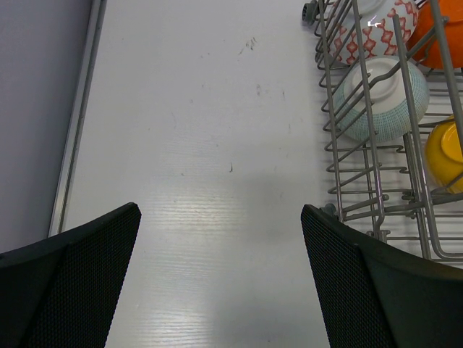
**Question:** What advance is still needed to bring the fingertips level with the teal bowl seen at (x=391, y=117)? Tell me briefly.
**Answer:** Roughly 7.0 in ahead of the tips.

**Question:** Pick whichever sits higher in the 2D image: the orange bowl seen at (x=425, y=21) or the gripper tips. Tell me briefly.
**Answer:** The orange bowl seen at (x=425, y=21) is higher in the 2D image.

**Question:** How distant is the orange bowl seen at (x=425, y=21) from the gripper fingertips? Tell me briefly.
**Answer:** 16.2 in from the fingertips.

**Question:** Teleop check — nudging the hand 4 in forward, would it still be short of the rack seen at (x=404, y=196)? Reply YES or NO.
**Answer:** YES

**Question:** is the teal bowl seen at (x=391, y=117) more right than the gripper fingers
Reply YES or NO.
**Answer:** YES

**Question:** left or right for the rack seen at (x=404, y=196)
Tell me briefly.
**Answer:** right

